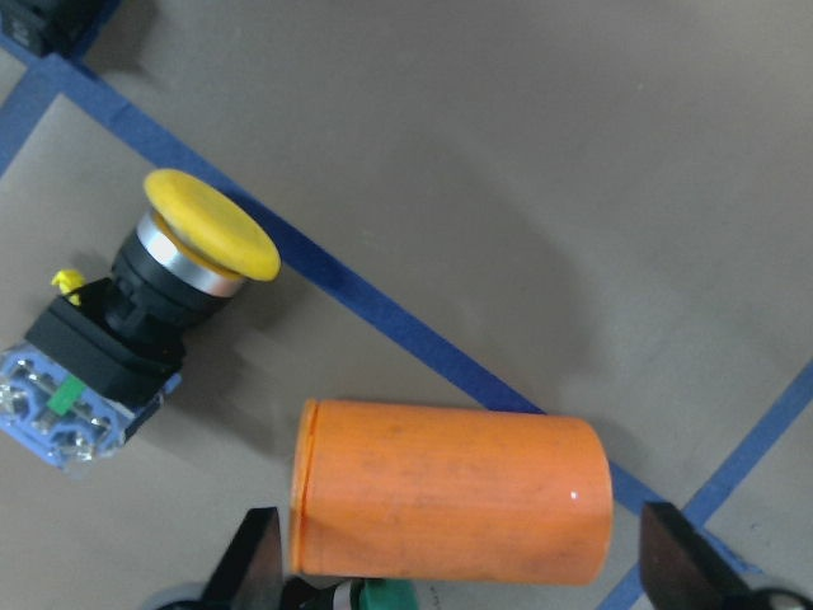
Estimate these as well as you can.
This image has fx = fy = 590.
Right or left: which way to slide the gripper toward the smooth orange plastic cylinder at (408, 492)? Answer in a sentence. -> For alignment with the smooth orange plastic cylinder at (408, 492), the direction of travel is left.
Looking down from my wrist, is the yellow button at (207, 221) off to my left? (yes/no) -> Yes.
